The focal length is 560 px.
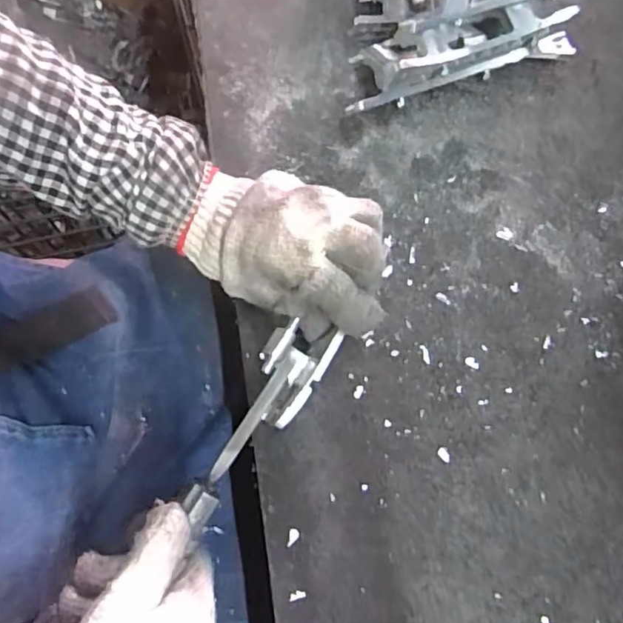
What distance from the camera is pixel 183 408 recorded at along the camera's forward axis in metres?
0.461

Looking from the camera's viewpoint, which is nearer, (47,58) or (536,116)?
(47,58)

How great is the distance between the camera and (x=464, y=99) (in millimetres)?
470

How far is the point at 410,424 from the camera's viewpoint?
0.392 m

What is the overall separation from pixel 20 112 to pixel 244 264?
0.511 feet

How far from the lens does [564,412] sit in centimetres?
39.5

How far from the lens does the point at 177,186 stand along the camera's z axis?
0.355 meters

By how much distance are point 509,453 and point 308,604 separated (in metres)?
0.162

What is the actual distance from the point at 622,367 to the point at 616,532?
10.9cm

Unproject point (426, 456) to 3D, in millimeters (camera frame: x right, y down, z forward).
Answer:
(76, 97, 385)

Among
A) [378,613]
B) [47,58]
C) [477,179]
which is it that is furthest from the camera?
[477,179]

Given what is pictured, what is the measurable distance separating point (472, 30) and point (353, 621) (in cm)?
43.6

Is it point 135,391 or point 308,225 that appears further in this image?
point 135,391

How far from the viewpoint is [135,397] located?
1.499 ft

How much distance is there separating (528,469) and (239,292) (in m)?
0.223

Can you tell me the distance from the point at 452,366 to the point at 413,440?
0.059 meters

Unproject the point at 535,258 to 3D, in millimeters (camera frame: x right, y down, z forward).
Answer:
(164, -39, 428)

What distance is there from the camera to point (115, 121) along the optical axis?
34.3 centimetres

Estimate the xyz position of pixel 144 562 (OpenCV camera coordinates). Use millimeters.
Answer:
(-98, 146, 325)

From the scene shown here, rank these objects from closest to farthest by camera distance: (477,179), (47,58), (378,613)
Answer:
(47,58), (378,613), (477,179)

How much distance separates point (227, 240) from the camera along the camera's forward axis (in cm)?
35.8

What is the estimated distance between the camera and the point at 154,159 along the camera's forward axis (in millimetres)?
344
